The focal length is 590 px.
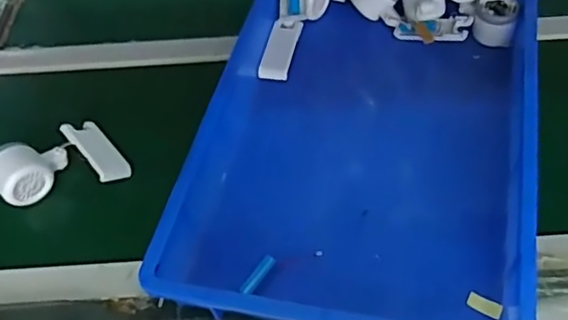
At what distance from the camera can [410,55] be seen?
783 millimetres

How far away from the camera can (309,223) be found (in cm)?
66.2

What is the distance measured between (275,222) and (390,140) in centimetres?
17.3

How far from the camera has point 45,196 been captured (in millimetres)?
756

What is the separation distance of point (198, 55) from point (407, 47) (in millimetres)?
298

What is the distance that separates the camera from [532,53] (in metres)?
0.681

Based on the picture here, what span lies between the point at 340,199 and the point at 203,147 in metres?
0.164

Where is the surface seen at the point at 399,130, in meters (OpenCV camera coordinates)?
(0.143, -0.036, 0.718)

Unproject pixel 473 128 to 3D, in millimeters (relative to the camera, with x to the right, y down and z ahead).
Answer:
(230, -38, 698)

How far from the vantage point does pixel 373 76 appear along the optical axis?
772 mm

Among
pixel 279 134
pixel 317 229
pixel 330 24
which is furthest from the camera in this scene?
pixel 330 24

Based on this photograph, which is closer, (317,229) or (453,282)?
(453,282)

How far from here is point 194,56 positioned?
865 mm

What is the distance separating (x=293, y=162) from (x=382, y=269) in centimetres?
17.0

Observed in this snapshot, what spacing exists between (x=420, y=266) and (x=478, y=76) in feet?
0.906

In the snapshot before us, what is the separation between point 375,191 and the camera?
0.678 metres

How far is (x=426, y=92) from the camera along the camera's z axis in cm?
74.2

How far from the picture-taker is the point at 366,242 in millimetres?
643

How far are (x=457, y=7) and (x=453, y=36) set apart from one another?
0.054 m

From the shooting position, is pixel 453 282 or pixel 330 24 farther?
pixel 330 24

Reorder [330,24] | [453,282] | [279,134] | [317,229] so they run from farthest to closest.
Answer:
[330,24] > [279,134] > [317,229] > [453,282]

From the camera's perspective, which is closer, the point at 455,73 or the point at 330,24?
the point at 455,73

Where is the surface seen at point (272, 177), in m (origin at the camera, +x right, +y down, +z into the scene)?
(-0.012, 0.020, 0.700)
